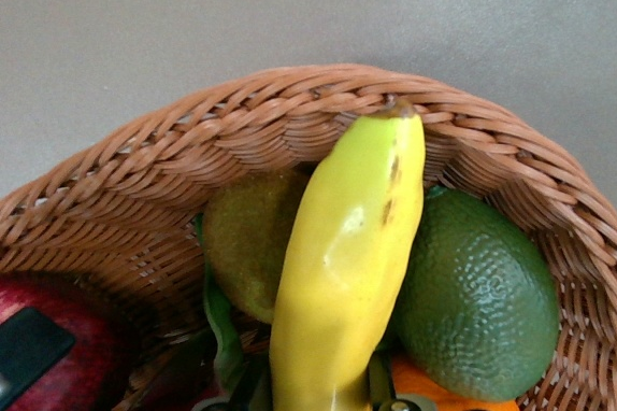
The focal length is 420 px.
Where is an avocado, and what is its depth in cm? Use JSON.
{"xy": [478, 292], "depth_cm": 14.2}
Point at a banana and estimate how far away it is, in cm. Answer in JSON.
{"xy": [344, 287], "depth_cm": 12.4}
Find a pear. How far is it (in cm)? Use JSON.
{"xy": [253, 244], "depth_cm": 15.9}
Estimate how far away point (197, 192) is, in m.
0.173
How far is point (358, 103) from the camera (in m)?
0.130
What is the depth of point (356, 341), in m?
0.131
